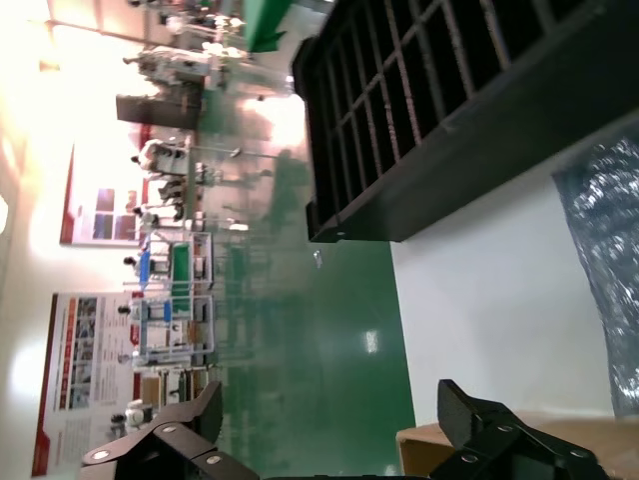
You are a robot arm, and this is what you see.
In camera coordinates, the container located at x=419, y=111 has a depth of 42.6 cm.
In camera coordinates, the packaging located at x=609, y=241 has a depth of 35.5 cm.
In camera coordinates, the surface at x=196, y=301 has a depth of 625.8 cm.
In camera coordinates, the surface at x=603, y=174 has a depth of 36.2 cm.
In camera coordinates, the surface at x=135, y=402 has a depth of 610.9 cm.
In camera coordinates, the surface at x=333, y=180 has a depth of 58.2 cm.
